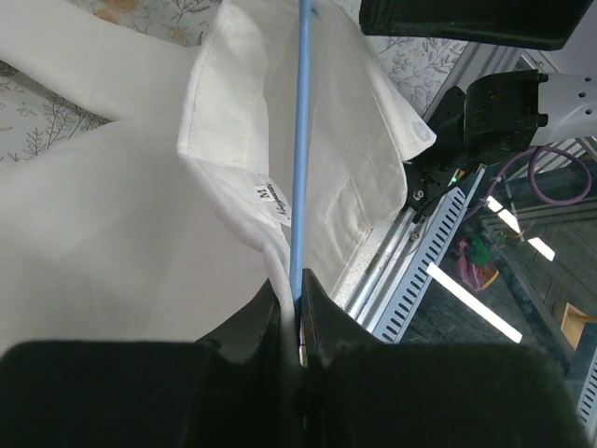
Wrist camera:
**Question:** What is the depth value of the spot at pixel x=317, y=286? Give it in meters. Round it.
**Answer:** 0.12 m

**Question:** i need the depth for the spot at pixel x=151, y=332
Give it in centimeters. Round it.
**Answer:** 34 cm

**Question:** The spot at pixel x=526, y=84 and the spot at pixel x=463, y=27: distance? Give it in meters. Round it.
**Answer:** 0.32 m

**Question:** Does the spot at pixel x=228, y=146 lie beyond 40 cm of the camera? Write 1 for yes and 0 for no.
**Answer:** 0

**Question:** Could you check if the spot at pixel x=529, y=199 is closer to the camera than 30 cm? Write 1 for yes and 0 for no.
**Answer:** 0

